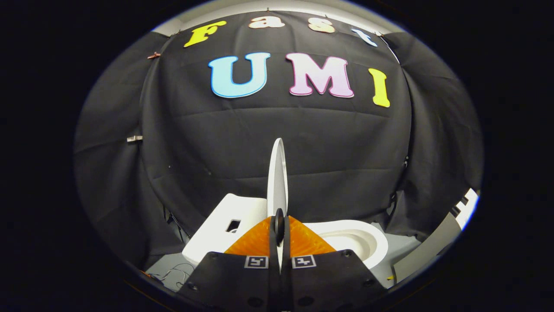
Given the white tank at (220, 229) and the point at (348, 118), return the one farther from the camera.
The point at (348, 118)
How far is the dark booth wall at (346, 143) from me, looking through this camera?
73.2 centimetres
What is the depth value of the point at (204, 156)?
68.1 centimetres
depth of the point at (355, 193)
83.1 centimetres
I'd like to know the distance between the dark booth wall at (346, 143) and the point at (259, 229).
75.5 centimetres
Okay, the point at (197, 159) versus the point at (247, 211): which one's closer to the camera?
The point at (247, 211)
